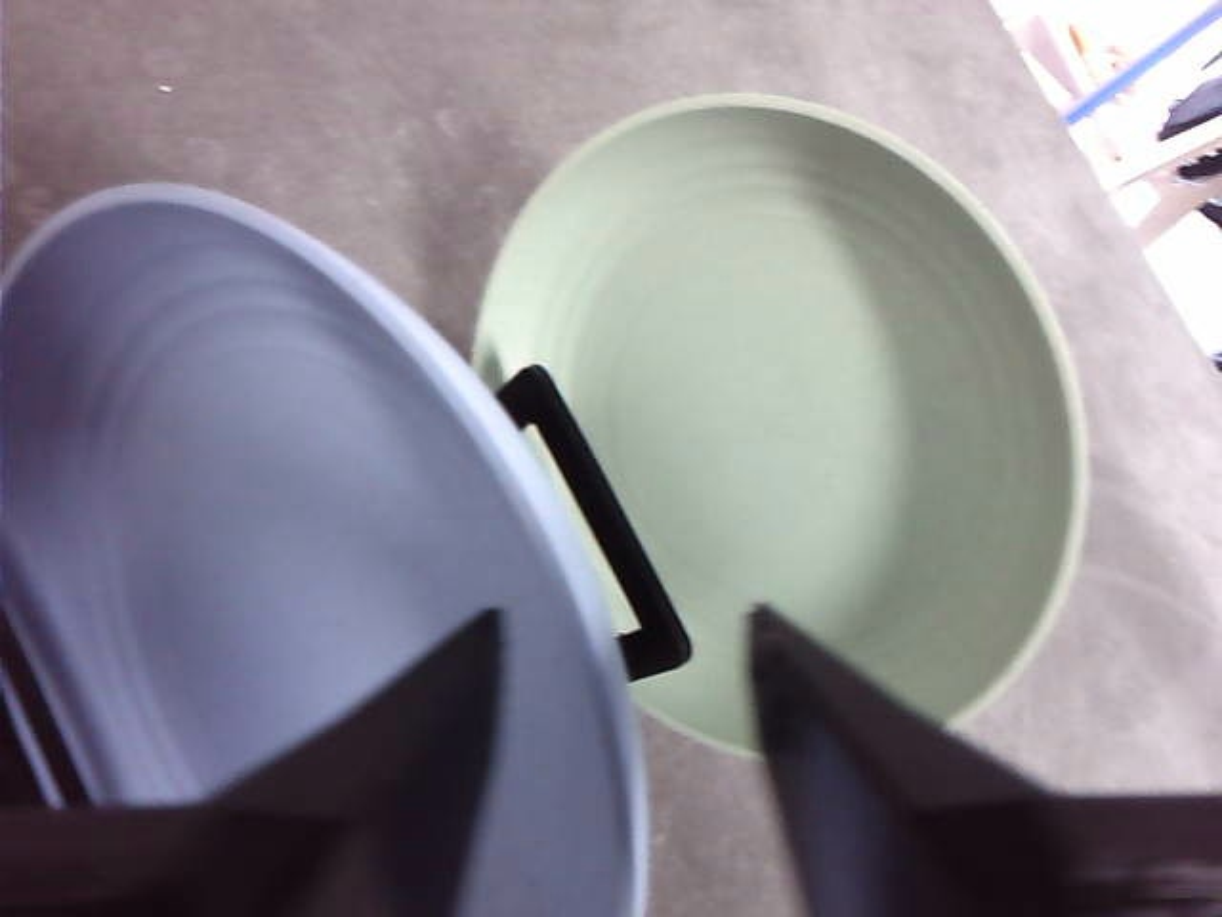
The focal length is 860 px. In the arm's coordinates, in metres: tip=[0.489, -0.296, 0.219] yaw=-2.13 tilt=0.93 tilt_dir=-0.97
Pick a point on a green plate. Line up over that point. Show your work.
Green plate: pixel (799, 344)
Spot straight below the gripper: (587, 688)
Offset right in the picture ≈ 0.095 m
Offset up in the picture ≈ 0.123 m
Picture right, in the arm's axes = (cos(yaw), sin(yaw)) = (cos(-2.13), sin(-2.13)) = (-0.531, -0.848)
Picture up, in the arm's axes = (-sin(yaw), cos(yaw)) = (0.848, -0.531)
Move = offset right × picture right + offset up × picture up = 0.095 × (-0.531, -0.848) + 0.123 × (0.848, -0.531) = (0.054, -0.146) m
Goal = tip + move = (0.489, -0.296) + (0.054, -0.146) = (0.543, -0.442) m
Distance to move = √(0.054² + (-0.146)²) = 0.156 m
Lined up already (within 0.02 m)? 0.156 ≥ 0.02, so no
